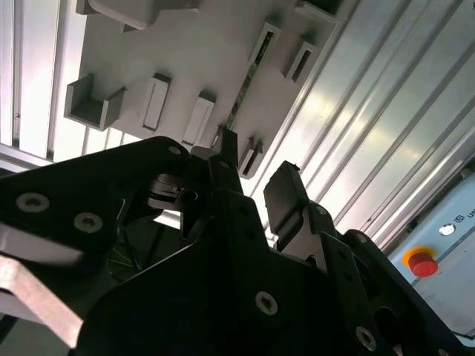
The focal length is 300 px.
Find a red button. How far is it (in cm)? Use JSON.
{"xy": [423, 265], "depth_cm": 34.0}
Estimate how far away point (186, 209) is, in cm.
11.5
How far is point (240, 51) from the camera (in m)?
0.271
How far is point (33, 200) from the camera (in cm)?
6.9
